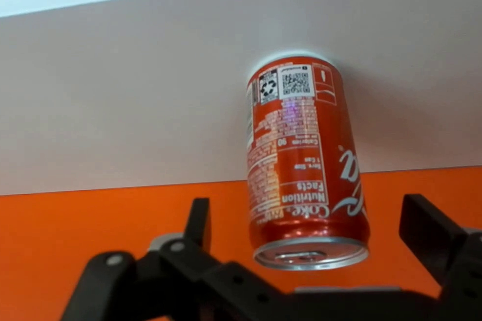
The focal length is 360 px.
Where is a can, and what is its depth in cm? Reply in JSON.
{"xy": [298, 144], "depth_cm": 17.4}
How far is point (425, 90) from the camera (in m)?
0.228
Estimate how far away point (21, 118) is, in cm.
26.4
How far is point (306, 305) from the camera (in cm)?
8.5
